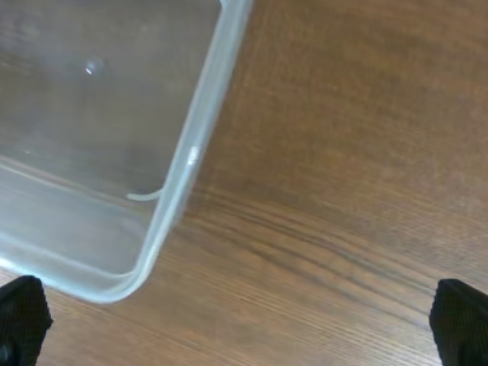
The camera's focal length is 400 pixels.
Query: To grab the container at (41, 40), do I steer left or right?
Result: left
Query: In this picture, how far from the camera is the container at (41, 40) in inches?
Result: roughly 10.6 in
